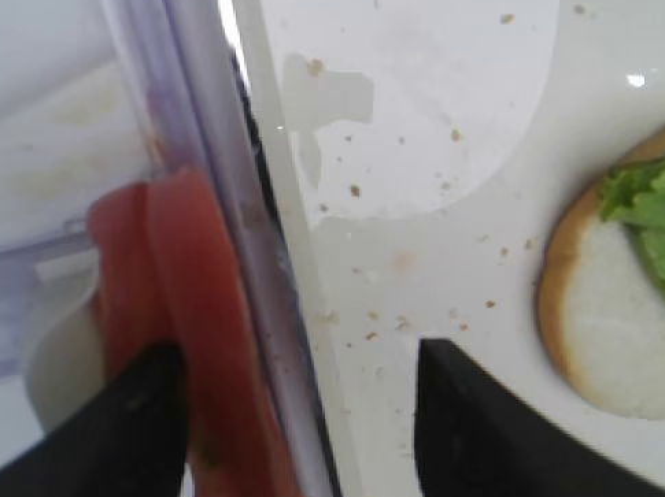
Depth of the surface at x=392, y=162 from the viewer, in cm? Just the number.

16.9

